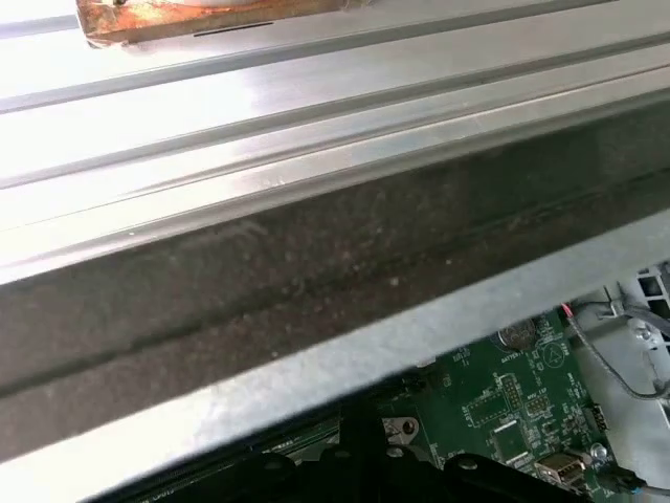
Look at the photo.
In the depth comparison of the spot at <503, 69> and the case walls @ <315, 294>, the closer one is the case walls @ <315, 294>.
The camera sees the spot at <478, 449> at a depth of 19 centimetres.
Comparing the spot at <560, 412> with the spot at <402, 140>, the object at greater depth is the spot at <402, 140>.
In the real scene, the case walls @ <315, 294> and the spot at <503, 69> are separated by 27 centimetres, point to point.
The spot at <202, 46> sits 22 centimetres from the camera.
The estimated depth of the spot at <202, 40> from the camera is 22 centimetres.
